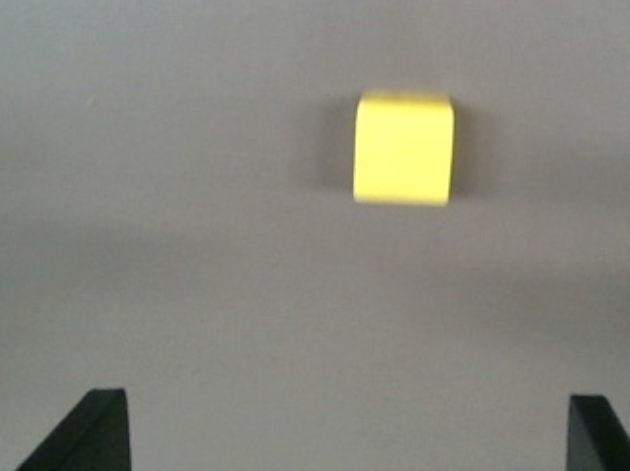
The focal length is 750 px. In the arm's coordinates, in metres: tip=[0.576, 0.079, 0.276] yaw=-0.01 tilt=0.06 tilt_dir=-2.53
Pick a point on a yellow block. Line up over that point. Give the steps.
Yellow block: at (402, 157)
Where the gripper would land: (401, 191)
Gap right in the image ≈ 0.001 m
Gap up in the image ≈ 0.017 m
Image right, in the arm's axes = (cos(yaw), sin(yaw)) = (cos(-0.01), sin(-0.01)) = (1.000, -0.010)
Image up, in the arm's axes = (-sin(yaw), cos(yaw)) = (0.010, 1.000)
Move = gap right × image right + gap up × image up = 0.001 × (1.000, -0.010) + 0.017 × (0.010, 1.000) = (0.001, 0.017) m
New position = tip + move = (0.576, 0.079) + (0.001, 0.017) = (0.577, 0.096) m
Distance to move = √(0.001² + 0.017²) = 0.017 m
Lined up before moving (within 0.02 m)? 0.017 < 0.02, so yes
